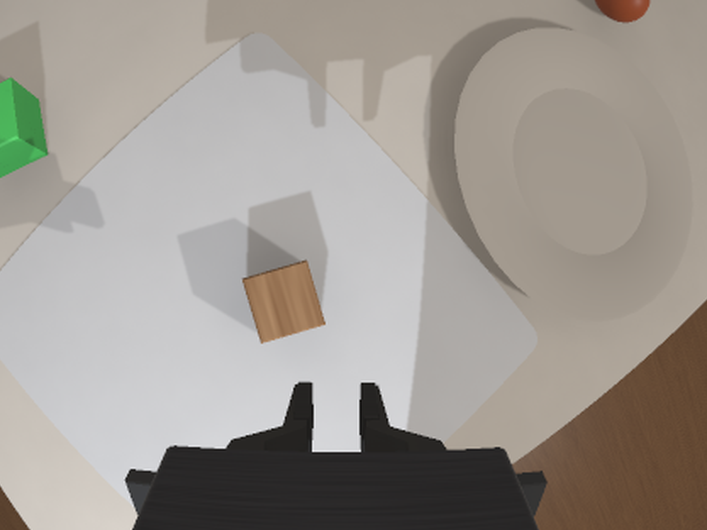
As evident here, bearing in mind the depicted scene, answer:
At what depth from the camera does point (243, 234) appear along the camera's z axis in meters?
0.281

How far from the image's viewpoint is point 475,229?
0.305 meters

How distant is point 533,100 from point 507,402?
21.3 cm

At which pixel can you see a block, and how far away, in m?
(283, 302), 0.247 m

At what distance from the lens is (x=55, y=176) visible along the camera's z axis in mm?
264

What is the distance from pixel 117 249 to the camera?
268mm

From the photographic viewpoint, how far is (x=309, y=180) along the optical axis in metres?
0.288

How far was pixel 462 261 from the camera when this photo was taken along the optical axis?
0.301m

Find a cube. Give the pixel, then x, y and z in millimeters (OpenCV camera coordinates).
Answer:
[0,129], at (-206, -84, 219)

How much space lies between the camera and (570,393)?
1.023 ft

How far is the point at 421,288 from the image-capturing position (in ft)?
0.972

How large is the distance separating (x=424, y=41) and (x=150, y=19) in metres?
0.190

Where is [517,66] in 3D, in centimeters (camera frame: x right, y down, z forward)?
(11.6, -14.1, 30.4)

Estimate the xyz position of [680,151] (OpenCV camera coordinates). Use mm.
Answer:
(271, -99, 324)
